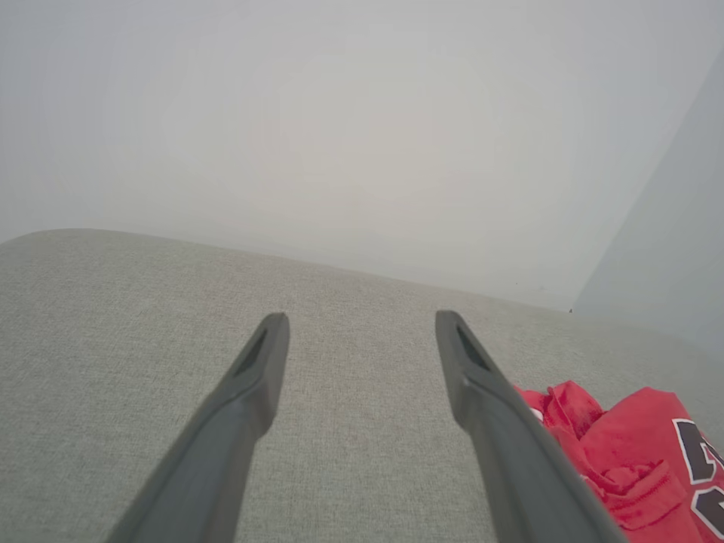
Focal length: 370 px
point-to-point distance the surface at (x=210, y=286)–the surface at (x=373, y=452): 21.0 centimeters
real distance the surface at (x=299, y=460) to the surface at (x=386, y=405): 7.3 centimeters
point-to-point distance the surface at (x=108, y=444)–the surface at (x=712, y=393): 53.7 centimeters
